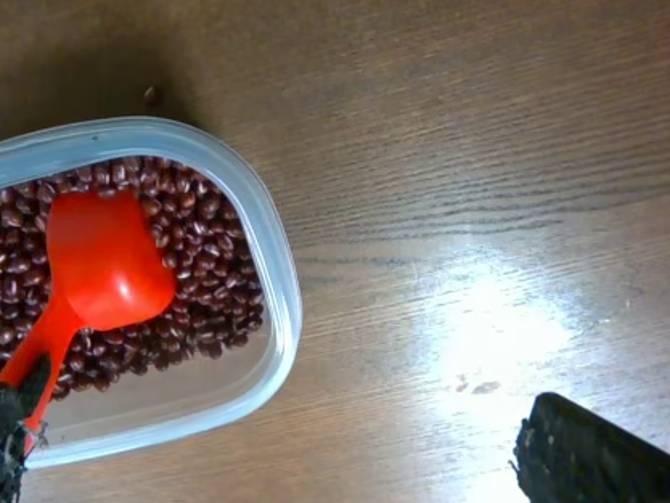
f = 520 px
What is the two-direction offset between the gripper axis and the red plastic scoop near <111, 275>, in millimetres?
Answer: It's 59 mm left and 21 mm down in the gripper's frame.
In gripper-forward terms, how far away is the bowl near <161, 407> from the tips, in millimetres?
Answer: The bowl near <161, 407> is 85 mm ahead.
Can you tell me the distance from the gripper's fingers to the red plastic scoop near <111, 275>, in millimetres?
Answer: I estimate 106 mm.
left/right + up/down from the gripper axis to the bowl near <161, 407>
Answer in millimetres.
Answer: Aligning the claw with the bowl near <161, 407> in the gripper frame takes 47 mm left and 81 mm down.
